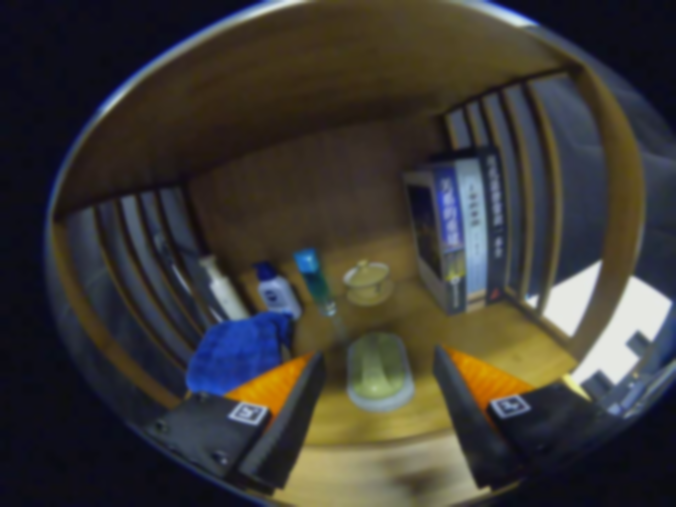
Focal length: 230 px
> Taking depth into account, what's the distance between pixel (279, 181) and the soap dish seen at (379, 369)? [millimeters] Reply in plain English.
The distance of pixel (279, 181) from the soap dish seen at (379, 369) is about 390 mm.
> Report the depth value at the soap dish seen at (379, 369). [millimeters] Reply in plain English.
The estimated depth of the soap dish seen at (379, 369) from the camera is 211 mm.
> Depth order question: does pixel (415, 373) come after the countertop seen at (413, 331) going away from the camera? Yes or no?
no
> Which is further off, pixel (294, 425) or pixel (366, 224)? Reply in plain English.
Of the two, pixel (294, 425) and pixel (366, 224), the farther is pixel (366, 224).
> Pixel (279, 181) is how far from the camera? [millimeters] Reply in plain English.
Looking through the camera, pixel (279, 181) is about 412 mm away.
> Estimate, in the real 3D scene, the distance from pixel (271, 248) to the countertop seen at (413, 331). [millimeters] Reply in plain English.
From pixel (271, 248) to the countertop seen at (413, 331) it is 324 mm.
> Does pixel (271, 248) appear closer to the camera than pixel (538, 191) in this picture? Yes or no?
no
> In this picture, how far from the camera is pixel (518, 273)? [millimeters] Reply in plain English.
From the viewpoint of this photo, pixel (518, 273) is 252 mm away.
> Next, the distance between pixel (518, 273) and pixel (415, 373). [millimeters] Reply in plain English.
The segment joining pixel (518, 273) and pixel (415, 373) has a length of 216 mm.
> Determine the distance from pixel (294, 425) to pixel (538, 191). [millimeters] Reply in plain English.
Straight-line distance, pixel (294, 425) to pixel (538, 191): 320 mm.
